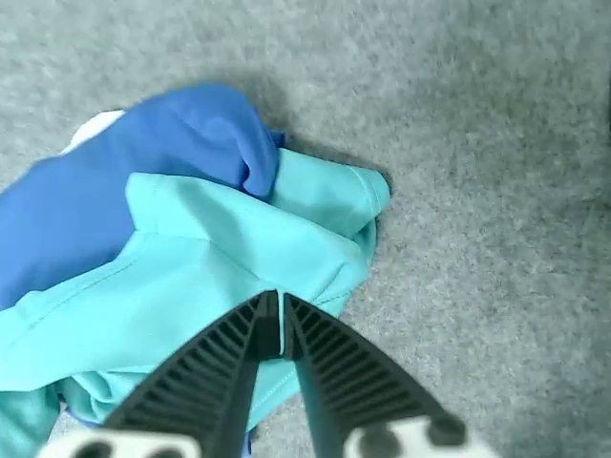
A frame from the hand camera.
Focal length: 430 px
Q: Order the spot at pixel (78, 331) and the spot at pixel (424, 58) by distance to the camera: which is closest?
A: spot at pixel (78, 331)
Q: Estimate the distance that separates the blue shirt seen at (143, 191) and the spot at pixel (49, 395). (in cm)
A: 13.8
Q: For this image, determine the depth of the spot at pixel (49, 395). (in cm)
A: 25.4
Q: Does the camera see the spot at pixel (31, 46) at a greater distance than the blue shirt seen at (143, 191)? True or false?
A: true
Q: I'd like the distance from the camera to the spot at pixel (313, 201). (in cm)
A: 24.8
